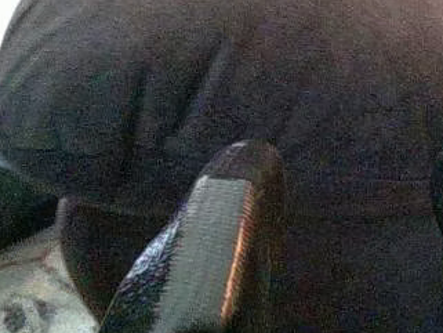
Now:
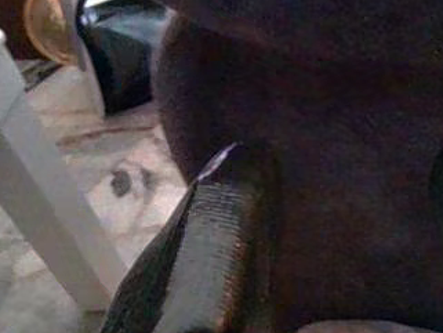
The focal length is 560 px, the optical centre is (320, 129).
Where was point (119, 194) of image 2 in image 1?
[14, 329]
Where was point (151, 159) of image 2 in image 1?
[45, 289]
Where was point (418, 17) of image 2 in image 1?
hidden
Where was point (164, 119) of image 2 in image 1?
[68, 265]
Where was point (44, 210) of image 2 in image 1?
out of view
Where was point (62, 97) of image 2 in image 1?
out of view
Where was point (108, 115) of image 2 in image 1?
out of view
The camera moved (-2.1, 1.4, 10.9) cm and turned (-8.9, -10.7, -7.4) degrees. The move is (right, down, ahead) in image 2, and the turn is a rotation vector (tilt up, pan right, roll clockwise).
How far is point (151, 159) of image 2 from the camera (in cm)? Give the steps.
Same point in image 1: (45, 289)
Lens distortion: small
Without the rotation = (45, 289) rotated by (8.9, 10.7, 7.4) degrees = (159, 164)
Parallax in x = 159 − 151 = 8 px, too small to triangulate
Depth by eye ≈ 81.1 cm
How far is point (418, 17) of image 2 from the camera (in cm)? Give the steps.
Same point in image 1: hidden, so can't triangulate
Depth by eye ≈ 12.8 cm
